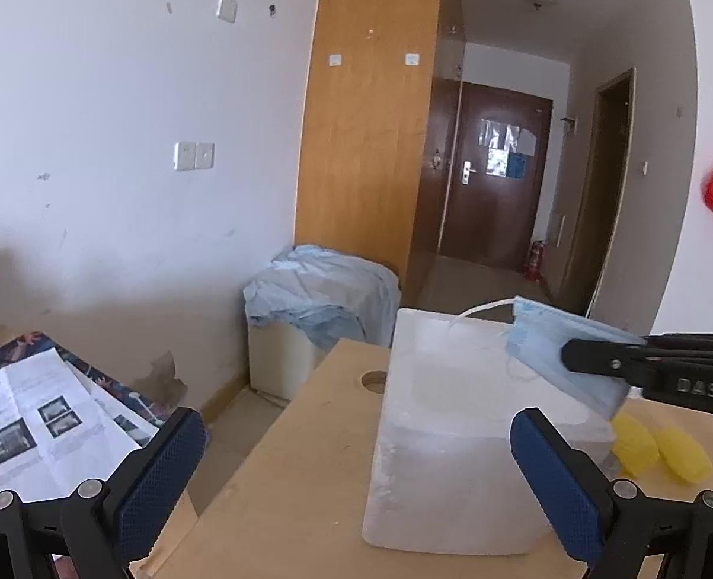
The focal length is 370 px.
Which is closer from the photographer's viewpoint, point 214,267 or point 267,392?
point 214,267

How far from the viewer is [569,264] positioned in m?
2.693

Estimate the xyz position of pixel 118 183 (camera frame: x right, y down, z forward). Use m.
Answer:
(-0.588, -0.270, 0.740)

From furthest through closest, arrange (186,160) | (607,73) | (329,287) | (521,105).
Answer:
(521,105)
(607,73)
(329,287)
(186,160)

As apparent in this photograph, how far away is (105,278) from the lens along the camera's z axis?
761 mm

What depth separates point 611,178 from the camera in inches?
88.67

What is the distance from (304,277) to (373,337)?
37.8cm

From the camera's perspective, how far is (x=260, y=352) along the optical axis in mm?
1449

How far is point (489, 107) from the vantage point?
3380 mm

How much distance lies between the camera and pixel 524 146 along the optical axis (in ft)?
11.164

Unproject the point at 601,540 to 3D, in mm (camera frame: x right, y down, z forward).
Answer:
(52, 52, 50)

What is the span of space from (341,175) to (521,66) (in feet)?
9.931

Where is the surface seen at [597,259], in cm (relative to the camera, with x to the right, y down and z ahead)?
(195.7, -26.0, 249.6)

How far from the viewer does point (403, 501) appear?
231mm

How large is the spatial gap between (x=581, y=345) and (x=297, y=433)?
32.3 centimetres

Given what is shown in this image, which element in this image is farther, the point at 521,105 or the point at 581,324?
the point at 521,105

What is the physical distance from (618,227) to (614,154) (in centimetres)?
83.4

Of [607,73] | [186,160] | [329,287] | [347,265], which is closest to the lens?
[186,160]

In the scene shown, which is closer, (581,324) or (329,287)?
(581,324)

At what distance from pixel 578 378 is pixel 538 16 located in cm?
331.4

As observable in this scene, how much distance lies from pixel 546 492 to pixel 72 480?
40.9 cm

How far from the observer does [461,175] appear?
12.186ft

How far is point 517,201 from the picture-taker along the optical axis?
3619 millimetres
